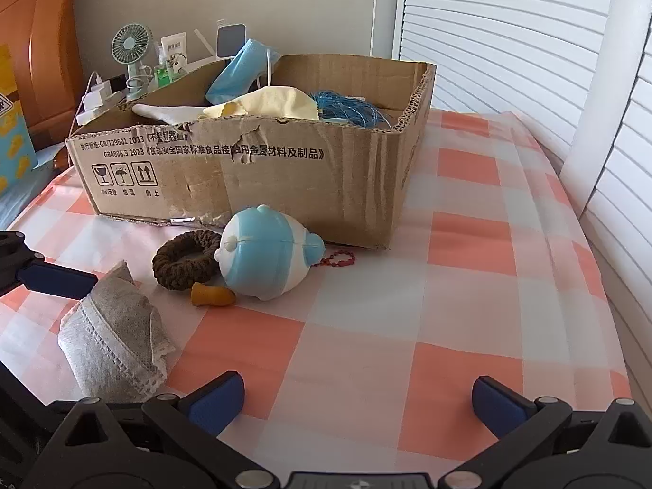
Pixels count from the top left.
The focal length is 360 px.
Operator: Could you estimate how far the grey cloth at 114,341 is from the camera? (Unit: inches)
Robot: 5 in.
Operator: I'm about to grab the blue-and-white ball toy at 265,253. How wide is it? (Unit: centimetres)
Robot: 4 cm.
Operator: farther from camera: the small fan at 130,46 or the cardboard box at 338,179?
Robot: The small fan.
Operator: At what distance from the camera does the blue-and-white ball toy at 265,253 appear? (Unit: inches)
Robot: 6 in.
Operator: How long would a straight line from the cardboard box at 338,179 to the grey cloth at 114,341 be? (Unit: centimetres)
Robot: 14 cm.
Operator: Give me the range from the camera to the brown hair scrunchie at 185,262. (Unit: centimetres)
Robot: 18 cm.
